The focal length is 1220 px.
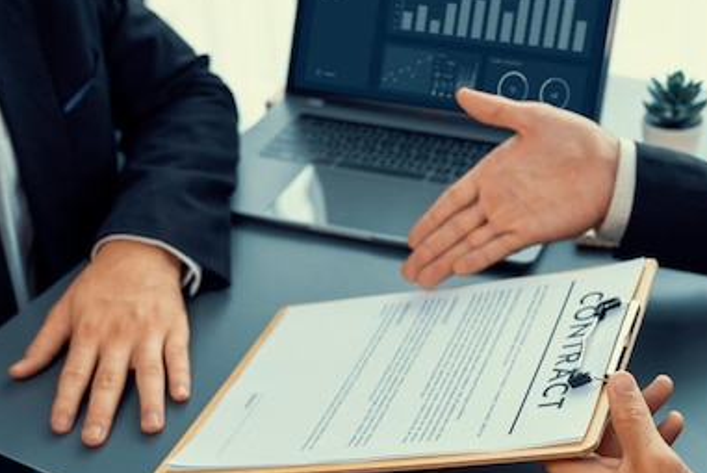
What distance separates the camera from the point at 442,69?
1553 mm

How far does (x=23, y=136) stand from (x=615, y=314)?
814 millimetres

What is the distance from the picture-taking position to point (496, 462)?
38.4 inches

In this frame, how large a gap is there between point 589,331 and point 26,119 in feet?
2.65

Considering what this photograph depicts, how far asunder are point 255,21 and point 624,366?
7.66 ft

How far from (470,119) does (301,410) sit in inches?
23.8

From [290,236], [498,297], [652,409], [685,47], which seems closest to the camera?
[652,409]

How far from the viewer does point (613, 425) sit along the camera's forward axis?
1.01 m

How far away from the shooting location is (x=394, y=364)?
1160mm

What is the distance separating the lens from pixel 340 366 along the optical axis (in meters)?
1.17

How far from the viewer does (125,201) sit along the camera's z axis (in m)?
1.46

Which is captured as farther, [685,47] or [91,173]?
[685,47]

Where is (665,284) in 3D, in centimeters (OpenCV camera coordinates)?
(34, 5, 134)

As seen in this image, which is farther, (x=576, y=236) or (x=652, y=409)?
(x=576, y=236)

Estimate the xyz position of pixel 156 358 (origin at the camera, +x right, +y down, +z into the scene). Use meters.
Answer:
(-0.20, 0.12, 1.22)

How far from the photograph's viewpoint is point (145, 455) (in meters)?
1.12

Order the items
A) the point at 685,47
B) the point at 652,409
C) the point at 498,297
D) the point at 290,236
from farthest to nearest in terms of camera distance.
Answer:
the point at 685,47 > the point at 290,236 > the point at 498,297 > the point at 652,409

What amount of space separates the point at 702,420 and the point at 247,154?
2.41 ft

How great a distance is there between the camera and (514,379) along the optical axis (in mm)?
1068

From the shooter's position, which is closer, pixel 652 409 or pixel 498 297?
pixel 652 409

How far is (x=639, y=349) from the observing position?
122 centimetres

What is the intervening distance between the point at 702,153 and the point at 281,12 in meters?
1.77

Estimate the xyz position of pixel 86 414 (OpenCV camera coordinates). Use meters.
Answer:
(-0.26, 0.17, 1.18)
